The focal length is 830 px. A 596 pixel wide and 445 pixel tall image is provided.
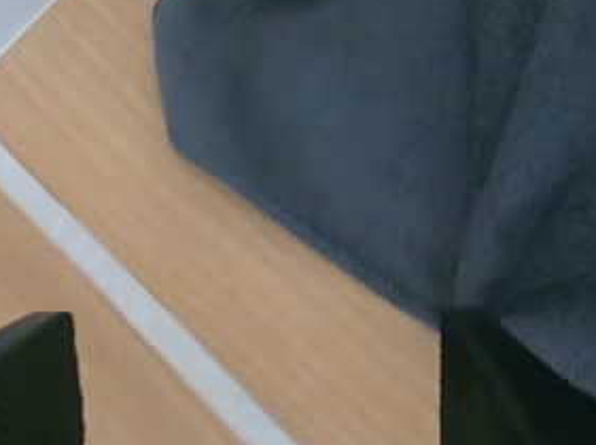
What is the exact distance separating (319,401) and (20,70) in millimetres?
178

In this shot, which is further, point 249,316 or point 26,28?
point 26,28

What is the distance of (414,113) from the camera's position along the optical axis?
292mm

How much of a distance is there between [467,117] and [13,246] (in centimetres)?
17.5

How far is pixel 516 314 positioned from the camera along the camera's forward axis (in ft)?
0.847

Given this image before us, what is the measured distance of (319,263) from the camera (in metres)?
0.290

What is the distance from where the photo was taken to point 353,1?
0.306 m

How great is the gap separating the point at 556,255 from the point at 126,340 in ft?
0.496

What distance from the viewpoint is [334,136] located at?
0.974 ft

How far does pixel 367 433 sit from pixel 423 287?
0.050 metres

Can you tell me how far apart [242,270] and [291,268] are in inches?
0.69

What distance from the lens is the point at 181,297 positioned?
298mm

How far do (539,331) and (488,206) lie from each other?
42 mm

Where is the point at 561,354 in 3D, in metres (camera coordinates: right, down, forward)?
(0.080, 0.040, 0.251)

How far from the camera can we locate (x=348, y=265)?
284 millimetres

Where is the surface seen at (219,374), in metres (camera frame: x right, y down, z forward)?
(-0.026, 0.051, 0.289)

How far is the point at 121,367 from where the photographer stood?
0.978 ft

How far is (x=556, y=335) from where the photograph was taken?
252 mm

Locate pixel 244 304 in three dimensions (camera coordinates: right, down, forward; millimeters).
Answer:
(-18, 28, 292)
